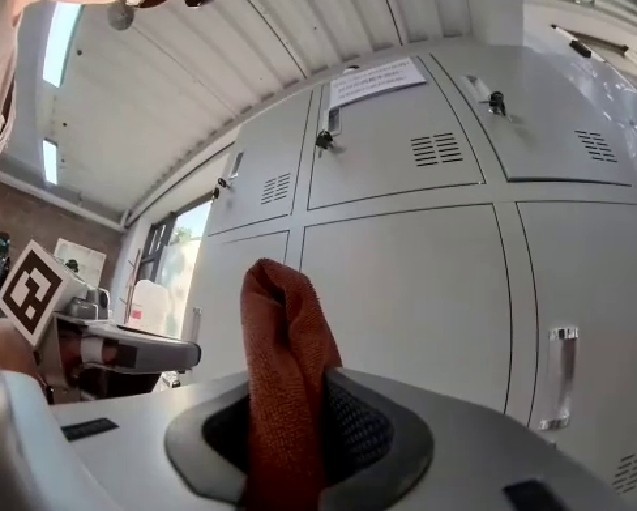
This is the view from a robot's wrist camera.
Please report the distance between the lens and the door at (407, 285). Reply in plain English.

Its depth is about 21.6cm.

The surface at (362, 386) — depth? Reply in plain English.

Around 7.6cm.

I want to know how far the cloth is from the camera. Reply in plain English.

I'd say 7.7cm.

